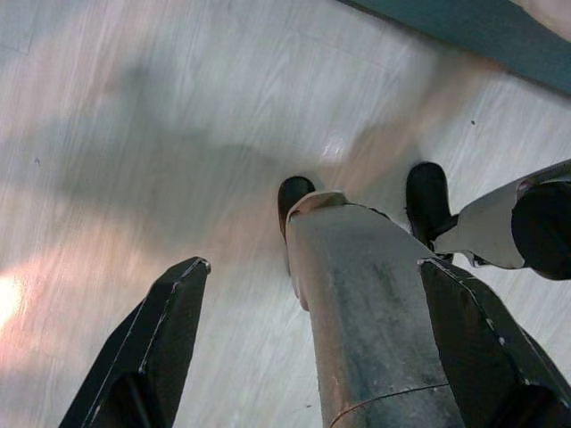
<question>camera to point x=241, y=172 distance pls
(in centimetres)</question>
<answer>Roughly 61.3 centimetres.</answer>
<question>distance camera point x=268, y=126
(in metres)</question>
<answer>Roughly 0.603 metres.</answer>
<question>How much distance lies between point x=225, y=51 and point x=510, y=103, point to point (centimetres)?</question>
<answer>Roughly 48.7 centimetres.</answer>
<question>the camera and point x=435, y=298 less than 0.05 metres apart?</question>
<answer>Nope.</answer>
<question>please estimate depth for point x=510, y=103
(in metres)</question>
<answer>Roughly 0.620 metres.</answer>
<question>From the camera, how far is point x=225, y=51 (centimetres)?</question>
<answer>Roughly 58.3 centimetres.</answer>
